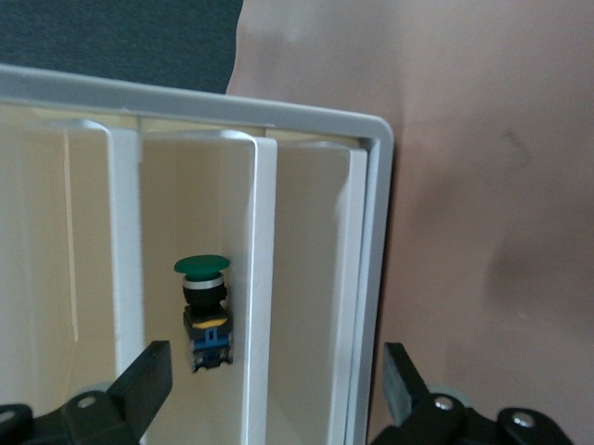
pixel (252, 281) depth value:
19.4 cm
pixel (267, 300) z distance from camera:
19.8 cm
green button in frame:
Yes
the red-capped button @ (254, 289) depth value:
No red-capped button in view
